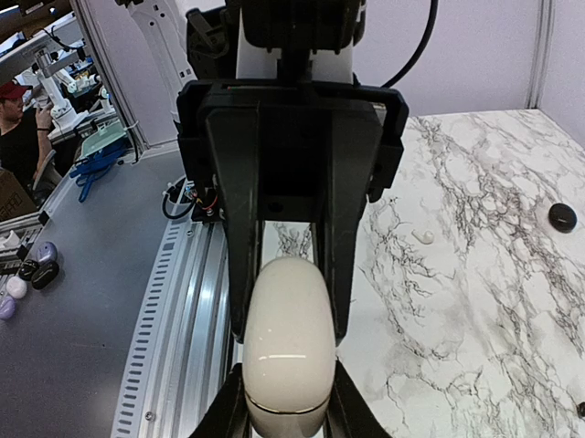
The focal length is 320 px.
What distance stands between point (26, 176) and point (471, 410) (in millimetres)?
1996

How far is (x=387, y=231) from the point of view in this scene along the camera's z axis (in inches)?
15.94

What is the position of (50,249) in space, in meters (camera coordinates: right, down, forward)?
(-0.444, 0.062, 0.483)

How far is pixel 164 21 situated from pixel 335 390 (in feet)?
1.43

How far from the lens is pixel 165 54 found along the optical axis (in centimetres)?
36.8

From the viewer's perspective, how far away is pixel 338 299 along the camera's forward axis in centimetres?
9.1

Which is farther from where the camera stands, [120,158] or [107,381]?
[120,158]

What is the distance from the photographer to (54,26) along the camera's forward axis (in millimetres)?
552

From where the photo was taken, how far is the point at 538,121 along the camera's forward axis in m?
0.54

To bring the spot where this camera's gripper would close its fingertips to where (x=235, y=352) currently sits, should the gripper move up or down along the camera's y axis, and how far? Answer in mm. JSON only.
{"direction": "down", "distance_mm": 97}

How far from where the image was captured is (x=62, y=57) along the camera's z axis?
61.9 cm

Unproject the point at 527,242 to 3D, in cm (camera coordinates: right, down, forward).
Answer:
(33.0, 3.5, 33.9)

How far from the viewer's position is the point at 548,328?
0.25 meters

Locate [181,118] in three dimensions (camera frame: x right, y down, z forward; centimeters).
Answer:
(-4.6, -4.4, 13.0)

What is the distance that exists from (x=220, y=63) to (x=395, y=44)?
1.682ft

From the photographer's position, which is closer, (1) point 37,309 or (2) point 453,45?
(1) point 37,309

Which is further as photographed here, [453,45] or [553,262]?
[453,45]

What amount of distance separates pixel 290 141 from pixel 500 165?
50.3cm

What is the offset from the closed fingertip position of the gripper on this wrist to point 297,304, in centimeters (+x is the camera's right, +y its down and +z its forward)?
(0.2, -3.0, -1.8)

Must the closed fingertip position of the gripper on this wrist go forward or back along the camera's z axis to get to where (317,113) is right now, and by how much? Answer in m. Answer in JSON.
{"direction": "forward", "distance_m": 0.023}

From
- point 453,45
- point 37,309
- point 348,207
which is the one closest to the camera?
point 348,207

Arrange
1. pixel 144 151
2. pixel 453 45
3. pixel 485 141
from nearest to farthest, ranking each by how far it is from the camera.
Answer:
pixel 485 141 → pixel 453 45 → pixel 144 151

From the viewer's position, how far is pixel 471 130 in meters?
0.54

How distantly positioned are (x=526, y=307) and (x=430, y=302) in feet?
0.40

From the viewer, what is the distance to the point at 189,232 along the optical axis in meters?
0.48

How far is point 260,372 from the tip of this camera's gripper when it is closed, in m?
0.04

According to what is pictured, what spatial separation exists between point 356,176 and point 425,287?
28.4 centimetres
